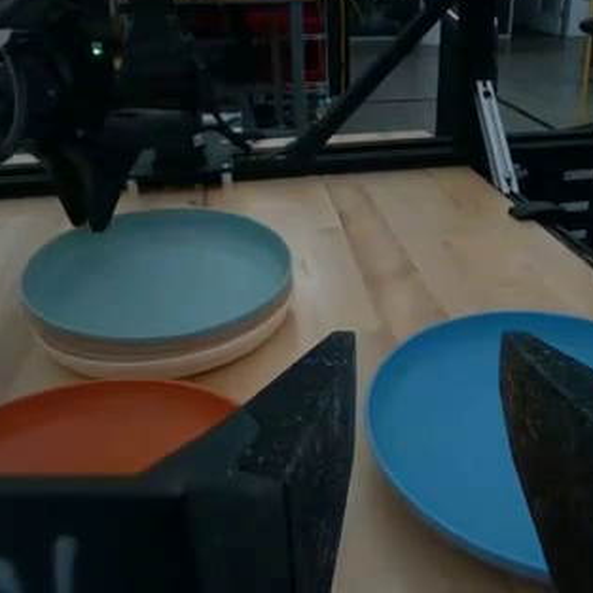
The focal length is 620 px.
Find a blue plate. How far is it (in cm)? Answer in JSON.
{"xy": [163, 279], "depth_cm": 46.9}
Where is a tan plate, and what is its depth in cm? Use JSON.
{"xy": [180, 364], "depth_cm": 38.4}
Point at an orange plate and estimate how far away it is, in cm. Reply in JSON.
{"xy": [97, 429], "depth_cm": 33.3}
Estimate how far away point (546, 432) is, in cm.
8.5
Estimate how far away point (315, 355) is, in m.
0.09
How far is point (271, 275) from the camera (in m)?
0.47
